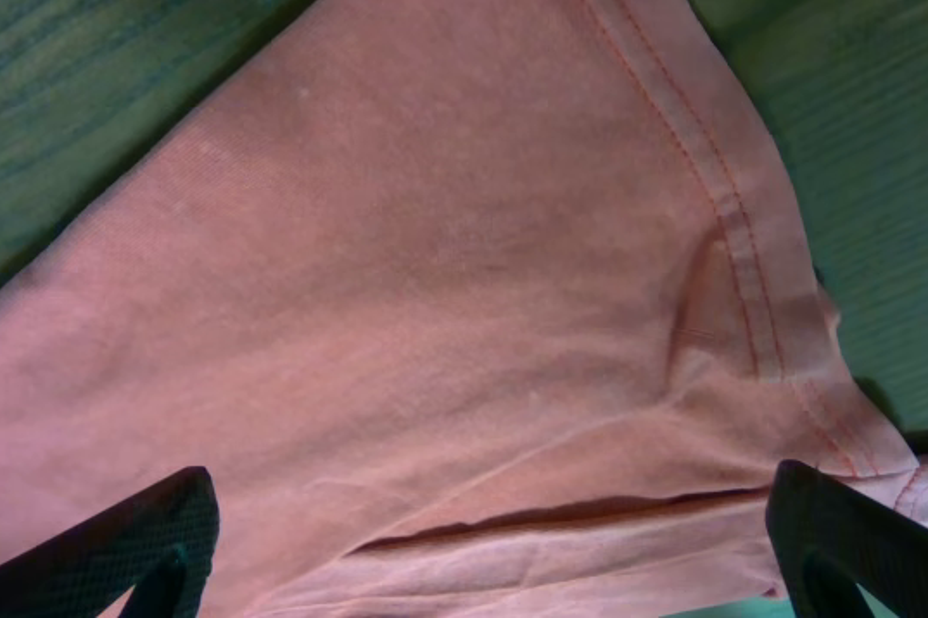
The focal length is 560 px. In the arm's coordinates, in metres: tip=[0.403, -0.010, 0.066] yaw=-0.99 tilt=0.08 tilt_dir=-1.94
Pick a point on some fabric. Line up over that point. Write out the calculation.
Fabric: pixel (432, 299)
Going straight down, the gripper lands at: (476, 298)
Error right in the image ~ -0.012 m
Error up in the image ~ 0.000 m
Image right, in the arm's axes = (cos(yaw), sin(yaw)) = (cos(-0.99), sin(-0.99)) = (0.549, -0.836)
Image up, in the arm's axes = (-sin(yaw), cos(yaw)) = (0.836, 0.549)
Move = error right * image right + error up * image up = -0.012 * (0.549, -0.836) + 0.000 * (0.836, 0.549) = (-0.007, 0.010) m
Target = tip + move = (0.403, -0.010) + (-0.007, 0.010) = (0.396, 0.000) m
Length of the move = sqrt((-0.007)**2 + 0.010**2) = 0.012 m
Already lined up (within 0.02 m)? 0.012 < 0.02, so yes
